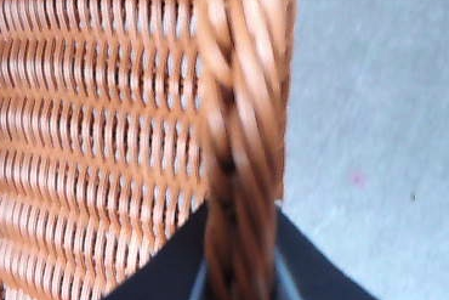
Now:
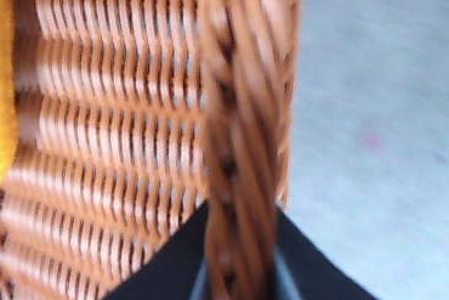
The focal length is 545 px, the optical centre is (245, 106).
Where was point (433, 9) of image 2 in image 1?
[409, 77]
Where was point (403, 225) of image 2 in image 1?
[379, 250]
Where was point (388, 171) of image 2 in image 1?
[369, 203]
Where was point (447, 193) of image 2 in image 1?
[416, 225]
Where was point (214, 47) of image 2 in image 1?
moved
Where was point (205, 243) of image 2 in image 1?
on the gripper
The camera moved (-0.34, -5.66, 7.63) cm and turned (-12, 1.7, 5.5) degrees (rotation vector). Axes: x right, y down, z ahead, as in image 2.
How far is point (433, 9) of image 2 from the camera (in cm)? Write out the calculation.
Match in image 1: (409, 77)
Lens distortion: small
Without the rotation = (409, 77) rotated by (12, -1.7, -5.5) degrees = (388, -55)
Parallax in y = -55 - 9 = -64 px
Pixels from centre = -55 - 106 = -161 px
Depth = (focal length × move down - pixels from centre × move ahead) / parallax = (545 × (-5.66) - (-161) × 7.63) / (-64) = (-3084.7 - (-1228.43)) / (-64) = -1856.27 / (-64) = 29.0 cm
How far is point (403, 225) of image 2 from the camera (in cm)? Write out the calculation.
Match in image 1: (379, 250)
Lens distortion: small
Without the rotation = (379, 250) rotated by (12, -1.7, -5.5) degrees = (366, 120)
Parallax in y = 120 - 225 = -105 px
Pixels from centre = 120 - 106 = 14 px
Depth = (focal length × move down - pixels from centre × move ahead) / parallax = (545 × (-5.66) - 14 × 7.63) / (-105) = (-3084.7 - 106.82) / (-105) = -3191.52 / (-105) = 30.4 cm
